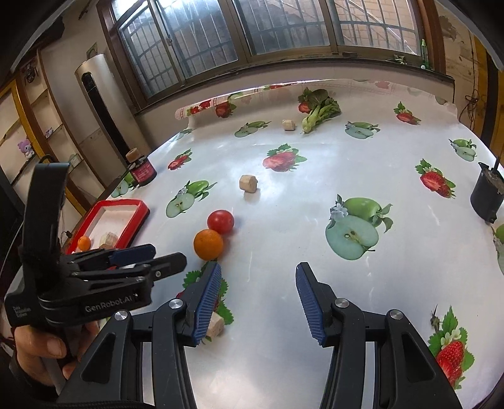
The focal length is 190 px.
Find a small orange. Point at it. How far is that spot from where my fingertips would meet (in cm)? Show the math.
Where the fingertips would meet: at (258, 270), depth: about 12.9 cm
Small orange: at (209, 243), depth: about 20.1 cm
Ahead = object depth - fingertip depth = 20.1 - 12.9 = 7.2 cm
Right of the fingertips: about -5.2 cm
Down from the fingertips: about -0.8 cm
Straight-line distance = sqrt(ahead^2 + right^2 + down^2) = sqrt(7.2^2 + (-5.2)^2 + (-0.8)^2) = 8.9 cm
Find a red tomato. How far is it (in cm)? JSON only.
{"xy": [221, 220], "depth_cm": 22.0}
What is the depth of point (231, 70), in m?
1.091
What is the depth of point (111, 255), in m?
0.159
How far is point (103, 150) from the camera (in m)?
1.568
